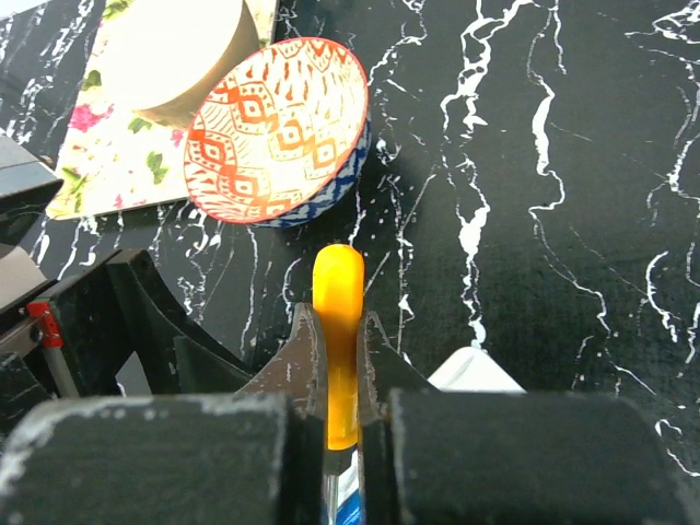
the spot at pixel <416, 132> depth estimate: 26.3 cm
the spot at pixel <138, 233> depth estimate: 33.3 cm
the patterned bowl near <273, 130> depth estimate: 28.4 cm
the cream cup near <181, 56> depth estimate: 27.0 cm
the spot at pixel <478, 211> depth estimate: 23.1 cm
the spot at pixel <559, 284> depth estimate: 20.4 cm
